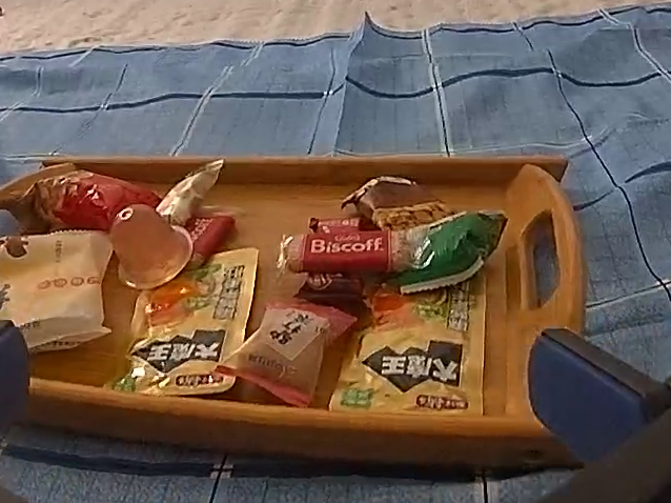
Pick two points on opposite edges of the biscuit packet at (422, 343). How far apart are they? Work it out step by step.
Physical size ≈ 6.0 cm
Edges: (357, 342), (483, 345)
Size in the image = √((483 − 357)² + (345 − 342)²) = 126 px
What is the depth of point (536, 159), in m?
0.492
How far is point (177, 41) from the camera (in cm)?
95.4
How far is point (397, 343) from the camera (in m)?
0.356
